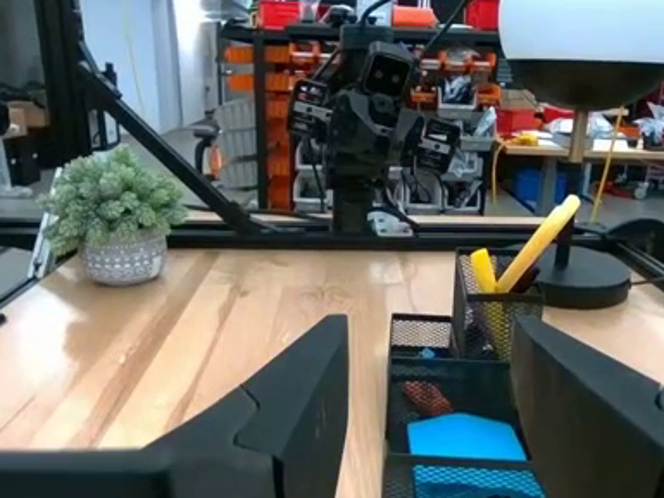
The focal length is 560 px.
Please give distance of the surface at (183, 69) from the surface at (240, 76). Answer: 291.2 centimetres
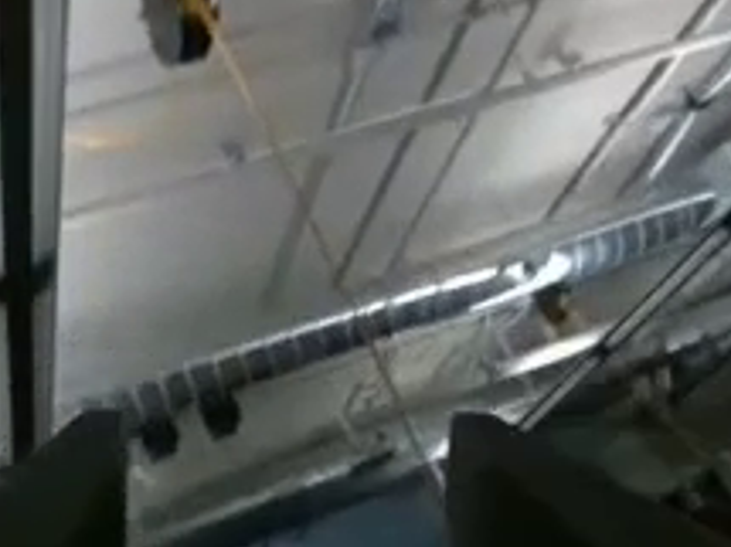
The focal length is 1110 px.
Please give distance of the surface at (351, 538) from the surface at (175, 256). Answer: 181.4 centimetres
